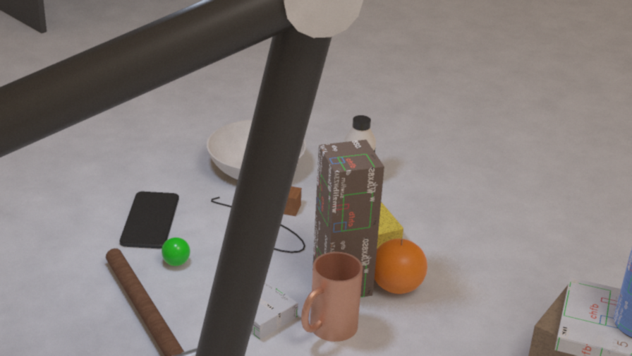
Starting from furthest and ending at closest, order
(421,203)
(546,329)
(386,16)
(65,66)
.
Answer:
(386,16)
(421,203)
(546,329)
(65,66)

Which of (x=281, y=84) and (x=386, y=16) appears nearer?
(x=281, y=84)

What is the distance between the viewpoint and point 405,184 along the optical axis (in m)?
1.717

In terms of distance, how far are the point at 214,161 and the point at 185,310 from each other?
0.336 meters

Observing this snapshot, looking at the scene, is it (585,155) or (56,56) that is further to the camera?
(56,56)

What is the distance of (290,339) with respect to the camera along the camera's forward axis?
53.91 inches

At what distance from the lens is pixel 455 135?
6.123 ft

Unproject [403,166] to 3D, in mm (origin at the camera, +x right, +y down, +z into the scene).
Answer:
(154, -21, 1766)

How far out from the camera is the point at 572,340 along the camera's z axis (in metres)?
1.227

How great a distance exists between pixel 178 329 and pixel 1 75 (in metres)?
0.865

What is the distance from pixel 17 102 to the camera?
793 mm

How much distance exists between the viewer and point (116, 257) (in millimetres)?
1467

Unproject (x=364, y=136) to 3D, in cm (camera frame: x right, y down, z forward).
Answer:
(7.9, -6.8, 164.3)

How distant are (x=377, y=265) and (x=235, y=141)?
44.8 centimetres

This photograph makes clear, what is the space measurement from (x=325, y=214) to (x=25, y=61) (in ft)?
3.113

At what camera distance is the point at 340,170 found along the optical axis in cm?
132.4

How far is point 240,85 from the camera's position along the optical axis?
2.002m
